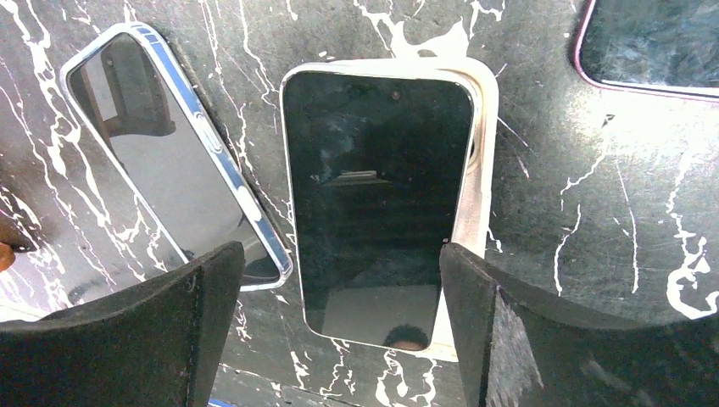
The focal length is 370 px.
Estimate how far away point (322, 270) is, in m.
0.18
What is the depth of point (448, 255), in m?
0.14
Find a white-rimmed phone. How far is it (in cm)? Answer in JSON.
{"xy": [382, 119], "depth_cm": 13.1}
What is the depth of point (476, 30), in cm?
12.5
